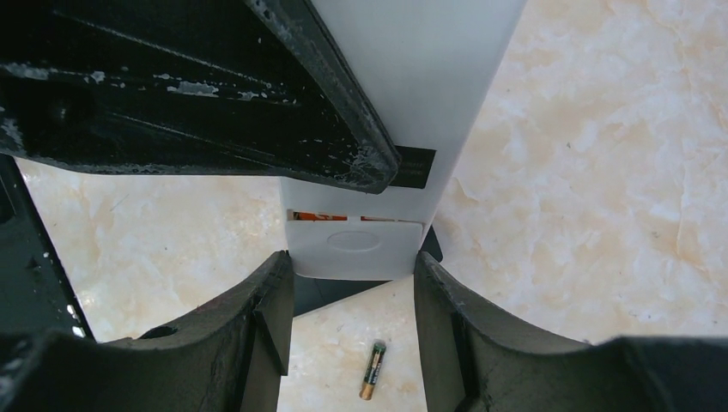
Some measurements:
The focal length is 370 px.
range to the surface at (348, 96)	7.6 centimetres
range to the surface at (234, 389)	7.1 centimetres
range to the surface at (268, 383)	9.6 centimetres
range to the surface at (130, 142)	7.9 centimetres
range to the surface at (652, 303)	29.4 centimetres
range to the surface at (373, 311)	28.8 centimetres
